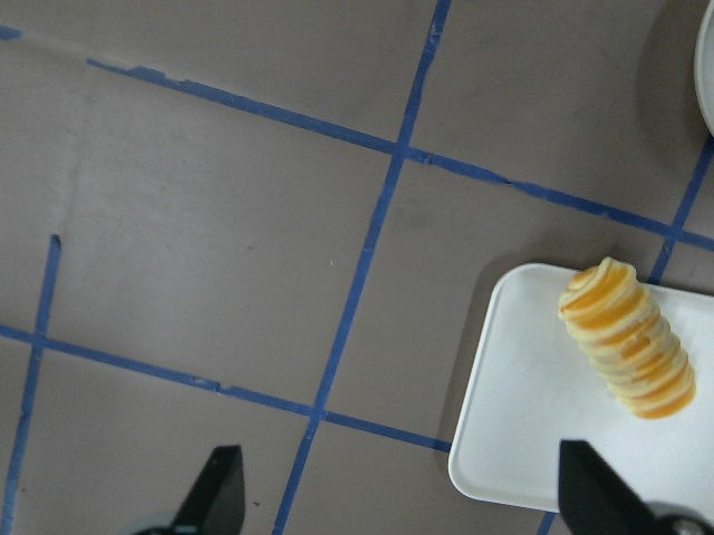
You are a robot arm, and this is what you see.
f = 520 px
Estimate depth: point (629, 270). Give it in meters. Tell me briefly.
Seen from the camera, point (629, 270) lies at a depth of 0.393 meters.
For this image, determine the depth of point (290, 95). Give it in meters. Tell me briefly.
The camera sees point (290, 95) at a depth of 0.400 meters.
Point (454, 261) from point (499, 25), distance? Give it in meters. Tell me briefly.
Going straight from point (454, 261) to point (499, 25) covers 0.184 meters.
